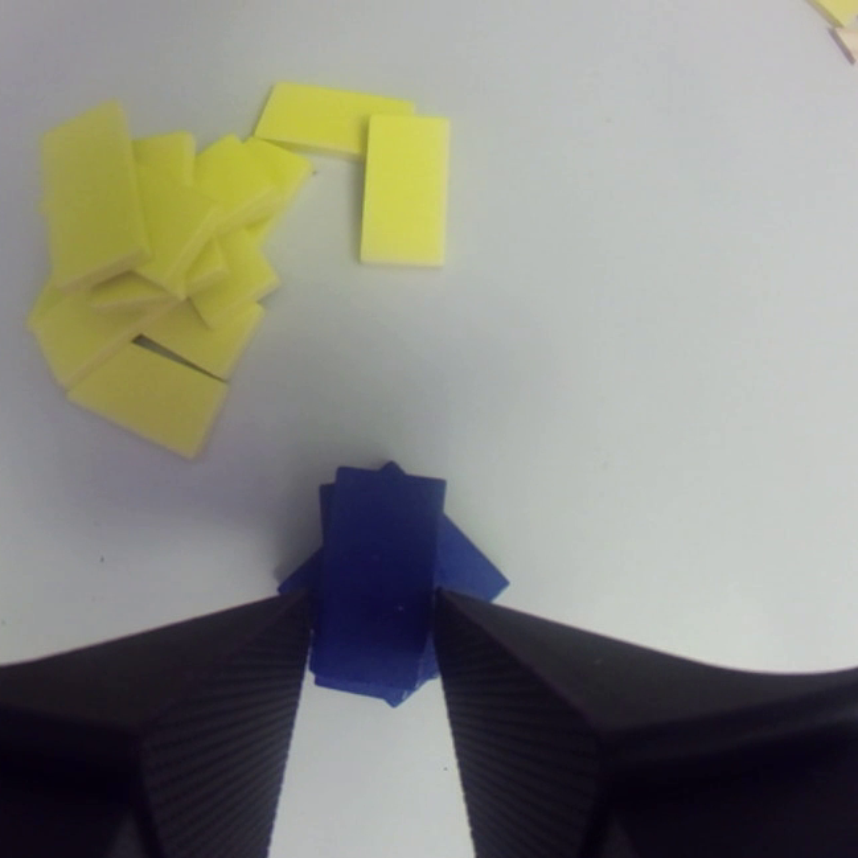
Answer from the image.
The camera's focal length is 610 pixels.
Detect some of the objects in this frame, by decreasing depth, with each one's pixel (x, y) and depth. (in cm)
yellow rectangular block: [294, 115], 15.2 cm
yellow rectangular block: [290, 171], 15.0 cm
yellow rectangular block: [181, 332], 14.8 cm
yellow rectangular block: [406, 172], 14.8 cm
yellow rectangular block: [173, 405], 14.7 cm
yellow rectangular block: [250, 278], 14.4 cm
yellow rectangular block: [73, 337], 14.3 cm
yellow rectangular block: [226, 171], 13.0 cm
yellow rectangular block: [210, 267], 12.6 cm
yellow rectangular block: [172, 154], 12.1 cm
yellow rectangular block: [128, 292], 11.7 cm
yellow rectangular block: [181, 221], 11.5 cm
yellow rectangular block: [93, 209], 10.9 cm

